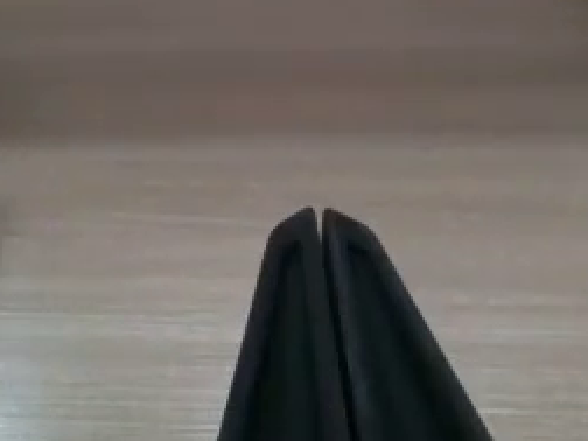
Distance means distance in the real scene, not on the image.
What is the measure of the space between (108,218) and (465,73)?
28.1 centimetres

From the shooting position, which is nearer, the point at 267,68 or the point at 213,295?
the point at 213,295

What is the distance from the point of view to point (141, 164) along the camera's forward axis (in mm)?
528

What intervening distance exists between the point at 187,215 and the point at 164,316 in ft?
0.248

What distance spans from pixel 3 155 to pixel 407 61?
302 millimetres

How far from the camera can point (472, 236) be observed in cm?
49.6

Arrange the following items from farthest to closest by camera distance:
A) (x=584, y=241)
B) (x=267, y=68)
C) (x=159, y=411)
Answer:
1. (x=267, y=68)
2. (x=584, y=241)
3. (x=159, y=411)

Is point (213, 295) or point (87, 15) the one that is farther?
point (87, 15)

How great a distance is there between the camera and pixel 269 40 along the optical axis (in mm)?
599

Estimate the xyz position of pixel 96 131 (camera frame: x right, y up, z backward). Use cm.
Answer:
(-14.1, 6.3, -54.5)

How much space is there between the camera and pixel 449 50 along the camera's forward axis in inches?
23.40

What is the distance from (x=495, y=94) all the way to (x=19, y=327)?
0.366m

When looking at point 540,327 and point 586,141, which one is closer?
point 540,327

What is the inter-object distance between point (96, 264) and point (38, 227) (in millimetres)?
52

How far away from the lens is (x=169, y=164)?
1.733ft

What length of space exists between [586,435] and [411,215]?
0.557ft

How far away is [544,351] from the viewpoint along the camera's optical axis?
1.481ft

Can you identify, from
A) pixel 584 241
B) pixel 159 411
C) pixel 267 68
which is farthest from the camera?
pixel 267 68

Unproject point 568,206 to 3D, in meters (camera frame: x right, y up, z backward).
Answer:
(0.178, 0.008, -0.511)

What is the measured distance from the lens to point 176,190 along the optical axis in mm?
515

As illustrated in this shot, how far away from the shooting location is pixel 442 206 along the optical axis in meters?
0.509

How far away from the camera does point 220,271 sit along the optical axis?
18.81 inches

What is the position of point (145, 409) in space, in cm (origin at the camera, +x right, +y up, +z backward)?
(-8.5, -10.7, -42.4)
